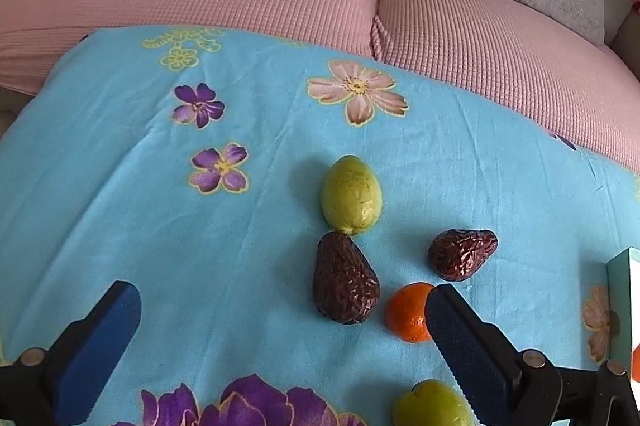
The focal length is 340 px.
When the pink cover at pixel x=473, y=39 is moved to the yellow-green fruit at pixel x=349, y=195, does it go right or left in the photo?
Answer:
Left
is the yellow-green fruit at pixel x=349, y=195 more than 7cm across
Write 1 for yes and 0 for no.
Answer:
0
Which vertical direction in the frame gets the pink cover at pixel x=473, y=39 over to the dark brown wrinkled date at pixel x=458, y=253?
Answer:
Down
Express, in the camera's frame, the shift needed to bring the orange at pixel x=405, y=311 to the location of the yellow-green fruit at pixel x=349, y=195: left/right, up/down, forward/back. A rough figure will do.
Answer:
3cm to the left / 6cm up / 3cm forward
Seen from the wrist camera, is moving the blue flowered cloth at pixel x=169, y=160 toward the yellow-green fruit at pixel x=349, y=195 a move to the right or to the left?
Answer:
Right
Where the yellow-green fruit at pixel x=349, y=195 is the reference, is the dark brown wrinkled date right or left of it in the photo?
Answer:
Right
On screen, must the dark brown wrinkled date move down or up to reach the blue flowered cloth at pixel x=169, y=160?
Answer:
Up
